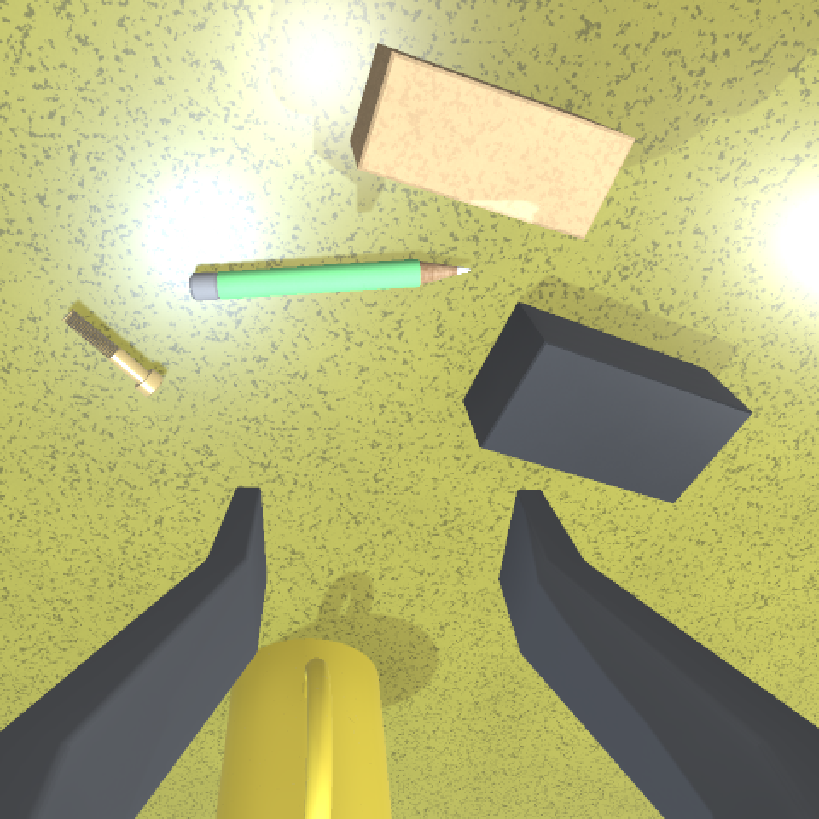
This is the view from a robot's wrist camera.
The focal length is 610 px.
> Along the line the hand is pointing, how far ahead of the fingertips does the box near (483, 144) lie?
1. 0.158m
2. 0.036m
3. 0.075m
3
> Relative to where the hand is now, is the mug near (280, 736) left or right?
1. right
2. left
2
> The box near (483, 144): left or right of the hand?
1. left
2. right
2
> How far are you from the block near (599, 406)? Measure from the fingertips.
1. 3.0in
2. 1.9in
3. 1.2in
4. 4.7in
4
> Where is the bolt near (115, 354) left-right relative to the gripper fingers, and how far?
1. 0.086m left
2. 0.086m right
1
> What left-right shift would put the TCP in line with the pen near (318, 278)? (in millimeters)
16mm left
